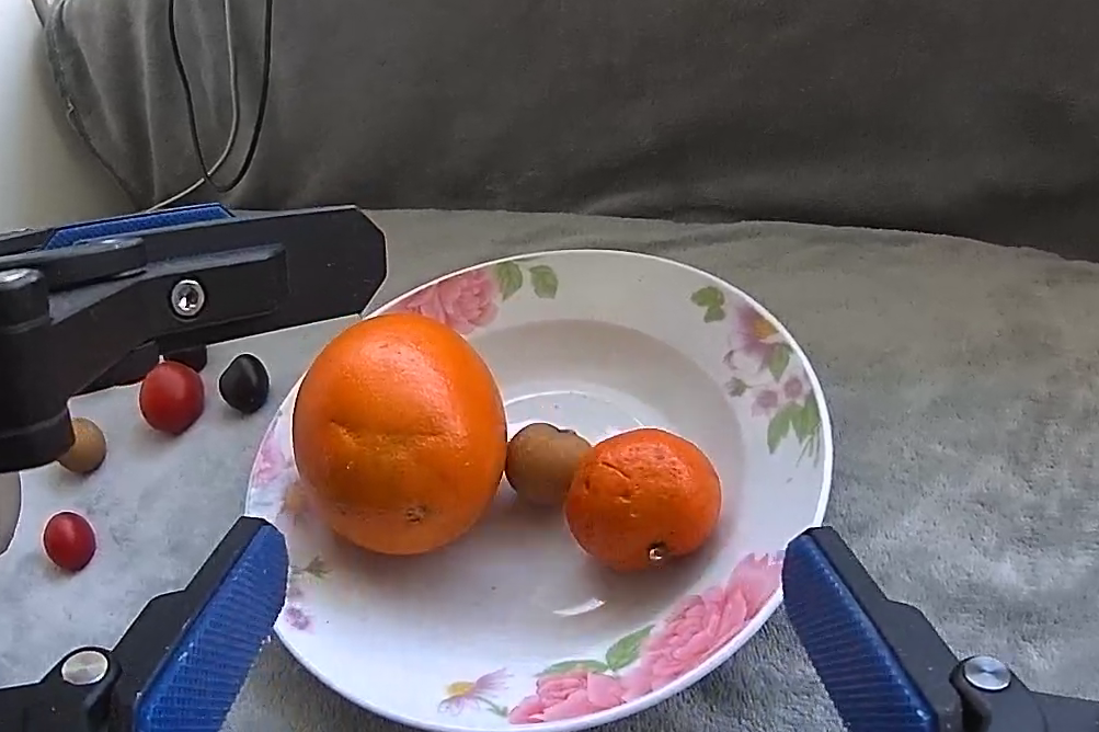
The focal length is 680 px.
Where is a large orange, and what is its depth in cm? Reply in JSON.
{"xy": [401, 427], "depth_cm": 16.7}
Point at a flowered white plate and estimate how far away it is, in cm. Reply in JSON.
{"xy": [499, 636], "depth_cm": 16.9}
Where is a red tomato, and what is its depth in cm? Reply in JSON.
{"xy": [170, 398], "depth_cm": 27.0}
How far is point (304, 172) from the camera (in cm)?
41.0
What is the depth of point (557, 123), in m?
0.326
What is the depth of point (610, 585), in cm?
17.8
